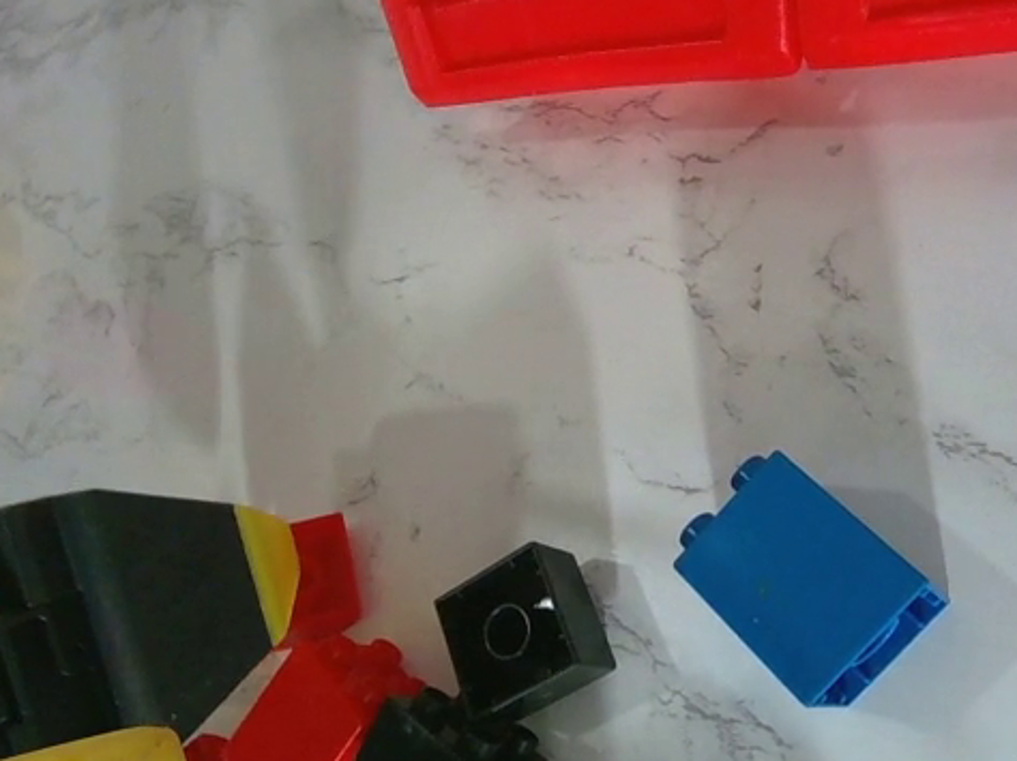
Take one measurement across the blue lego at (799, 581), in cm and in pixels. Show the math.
True size ≈ 3.2 cm
Edge pixels: (742, 641), (860, 519)
Size in pixels = √((860 - 742)² + (641 - 519)²) = 170 px
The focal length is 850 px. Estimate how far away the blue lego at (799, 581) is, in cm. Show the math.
Distance = focal length × true size / size in pixels = 850 × 3.2 / 170 = 16.0 cm
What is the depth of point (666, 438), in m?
0.215
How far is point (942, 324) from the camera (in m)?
0.189
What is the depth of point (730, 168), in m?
0.227
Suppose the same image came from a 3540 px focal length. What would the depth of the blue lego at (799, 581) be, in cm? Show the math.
Distance = focal length × true size / size in pixels = 3540 × 3.2 / 170 = 66.6 cm
